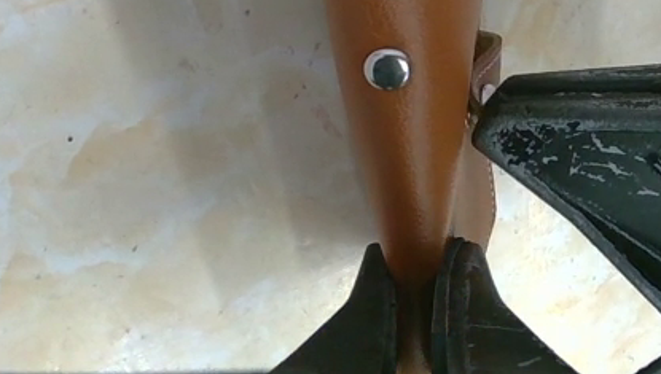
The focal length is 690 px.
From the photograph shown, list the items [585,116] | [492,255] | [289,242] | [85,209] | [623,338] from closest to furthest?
[585,116]
[85,209]
[289,242]
[492,255]
[623,338]

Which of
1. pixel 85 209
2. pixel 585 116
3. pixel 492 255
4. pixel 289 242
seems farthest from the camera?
pixel 492 255

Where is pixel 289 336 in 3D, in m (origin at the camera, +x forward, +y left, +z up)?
(0.195, 0.011, -0.041)

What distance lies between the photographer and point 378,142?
115mm

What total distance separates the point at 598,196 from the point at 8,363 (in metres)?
0.13

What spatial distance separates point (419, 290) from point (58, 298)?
83 mm

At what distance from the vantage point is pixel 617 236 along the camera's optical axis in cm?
14.0

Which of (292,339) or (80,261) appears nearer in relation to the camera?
(80,261)

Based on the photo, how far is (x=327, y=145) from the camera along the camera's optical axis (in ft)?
0.57

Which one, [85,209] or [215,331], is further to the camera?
[215,331]

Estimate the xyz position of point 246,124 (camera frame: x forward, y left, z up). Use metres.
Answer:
(0.163, 0.019, 0.014)

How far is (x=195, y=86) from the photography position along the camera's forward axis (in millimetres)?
154

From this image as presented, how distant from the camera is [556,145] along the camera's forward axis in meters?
0.13

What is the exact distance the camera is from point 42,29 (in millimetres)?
137

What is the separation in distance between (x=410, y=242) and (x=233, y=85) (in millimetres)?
59

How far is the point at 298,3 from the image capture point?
15.6 cm

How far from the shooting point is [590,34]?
19.9 cm

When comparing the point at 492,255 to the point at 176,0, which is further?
the point at 492,255

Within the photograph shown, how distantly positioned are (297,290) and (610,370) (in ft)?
0.56

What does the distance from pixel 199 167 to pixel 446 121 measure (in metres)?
0.07

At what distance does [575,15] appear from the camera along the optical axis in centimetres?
19.4

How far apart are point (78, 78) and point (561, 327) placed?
0.629 ft

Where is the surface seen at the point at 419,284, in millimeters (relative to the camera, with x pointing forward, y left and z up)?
(126, -17, -18)
